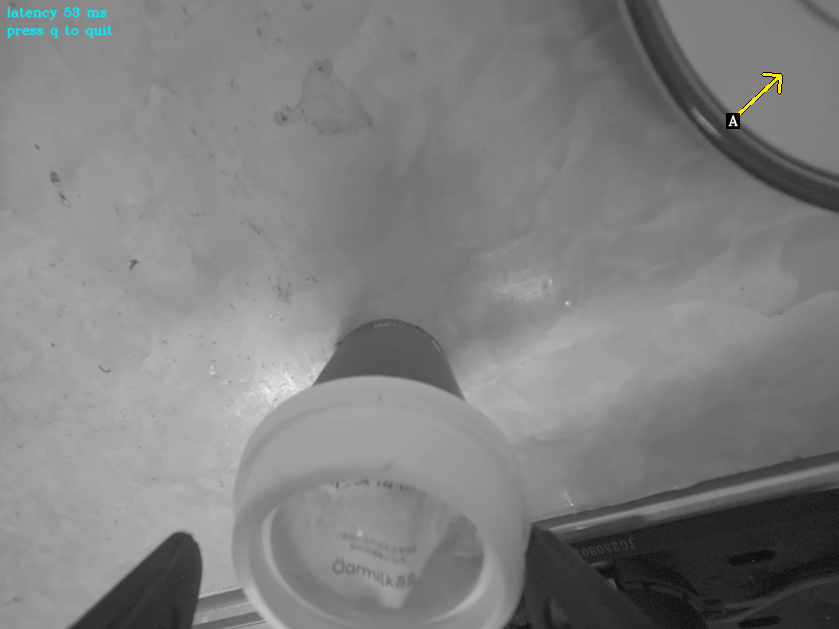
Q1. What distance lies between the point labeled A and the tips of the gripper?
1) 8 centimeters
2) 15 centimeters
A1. 2

